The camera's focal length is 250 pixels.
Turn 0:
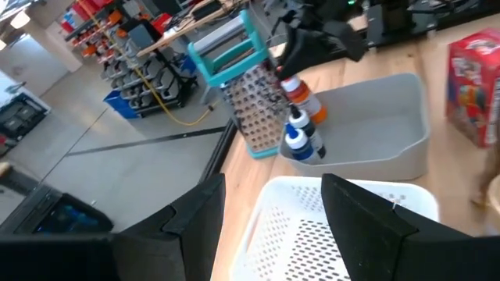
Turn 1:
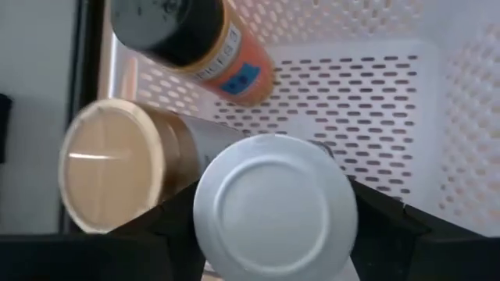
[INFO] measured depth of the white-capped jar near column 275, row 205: 7.1 cm
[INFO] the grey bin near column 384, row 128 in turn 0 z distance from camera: 41.4 cm
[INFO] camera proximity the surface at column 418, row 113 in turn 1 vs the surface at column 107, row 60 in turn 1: The surface at column 418, row 113 in turn 1
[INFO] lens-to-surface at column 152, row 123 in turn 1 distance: 9.6 cm
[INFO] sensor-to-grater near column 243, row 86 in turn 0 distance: 42.3 cm
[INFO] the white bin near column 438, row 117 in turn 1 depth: 15.9 cm
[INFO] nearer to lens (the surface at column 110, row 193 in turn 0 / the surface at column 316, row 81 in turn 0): The surface at column 316, row 81 in turn 0
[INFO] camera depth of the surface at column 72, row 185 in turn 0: 315.8 cm
